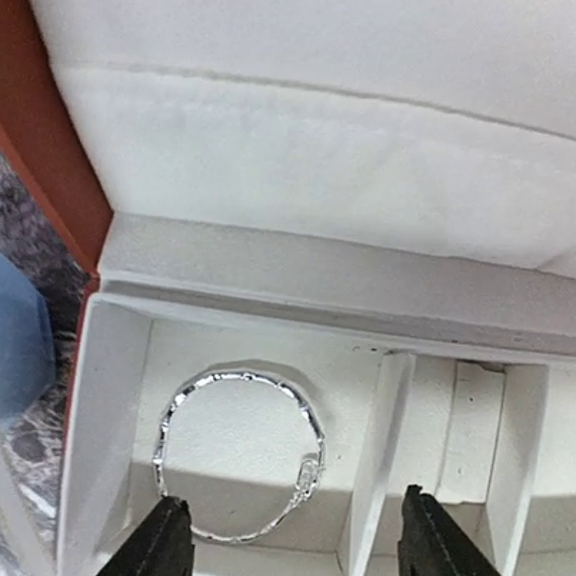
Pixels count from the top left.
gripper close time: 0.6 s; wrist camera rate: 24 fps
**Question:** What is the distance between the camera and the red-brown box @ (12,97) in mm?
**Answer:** 75mm

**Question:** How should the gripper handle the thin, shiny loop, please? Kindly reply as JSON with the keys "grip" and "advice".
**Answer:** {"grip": "gentle", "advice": "Pinch the band lightly at one side and lift it slowly, so that it does not bend or catch on the dividers."}

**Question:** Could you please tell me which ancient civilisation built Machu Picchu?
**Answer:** Machu Picchu was built by the Inca civilisation.

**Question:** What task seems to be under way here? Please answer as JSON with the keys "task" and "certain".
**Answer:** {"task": "picking up a bracelet-like loop from a divided box, or placing it there", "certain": false}

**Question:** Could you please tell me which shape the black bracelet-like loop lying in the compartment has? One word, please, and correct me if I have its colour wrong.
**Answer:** Silver

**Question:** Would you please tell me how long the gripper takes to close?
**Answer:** It takes 0.6 s.

